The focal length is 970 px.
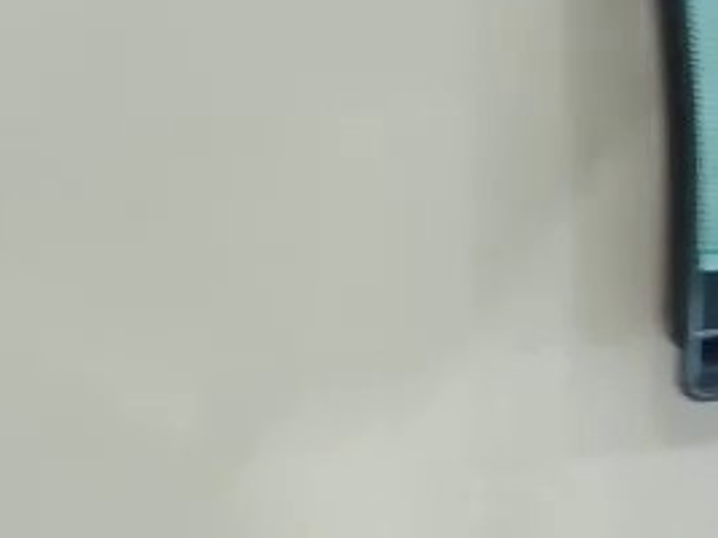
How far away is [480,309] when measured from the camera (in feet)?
0.99

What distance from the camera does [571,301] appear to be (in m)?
0.31

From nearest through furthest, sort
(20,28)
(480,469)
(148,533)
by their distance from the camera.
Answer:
(20,28) < (148,533) < (480,469)

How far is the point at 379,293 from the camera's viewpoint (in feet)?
0.97

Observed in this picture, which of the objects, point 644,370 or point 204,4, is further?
point 644,370

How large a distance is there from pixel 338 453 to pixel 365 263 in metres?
0.06

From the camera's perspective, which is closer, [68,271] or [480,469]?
[68,271]

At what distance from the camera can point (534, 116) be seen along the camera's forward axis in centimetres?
29.9

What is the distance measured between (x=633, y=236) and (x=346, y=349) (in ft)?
0.34

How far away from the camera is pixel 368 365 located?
29.6cm

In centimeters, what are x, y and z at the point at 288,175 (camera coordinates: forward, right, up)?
(28.4, -2.1, 2.8)

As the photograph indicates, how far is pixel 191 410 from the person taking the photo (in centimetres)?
28.6

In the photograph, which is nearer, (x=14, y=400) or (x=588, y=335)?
(x=14, y=400)

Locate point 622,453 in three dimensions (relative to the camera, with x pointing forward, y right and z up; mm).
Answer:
(321, 92, -62)

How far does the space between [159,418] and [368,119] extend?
0.361ft

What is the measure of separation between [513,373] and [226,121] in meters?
0.12

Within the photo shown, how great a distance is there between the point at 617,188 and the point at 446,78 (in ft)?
0.22

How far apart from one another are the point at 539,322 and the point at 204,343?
107 millimetres

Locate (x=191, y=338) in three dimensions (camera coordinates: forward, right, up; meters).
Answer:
(0.283, -0.050, -0.021)

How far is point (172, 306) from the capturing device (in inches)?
11.06

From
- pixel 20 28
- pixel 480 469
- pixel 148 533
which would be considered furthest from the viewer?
pixel 480 469

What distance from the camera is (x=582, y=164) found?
305 mm

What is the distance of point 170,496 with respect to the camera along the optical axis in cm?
28.8
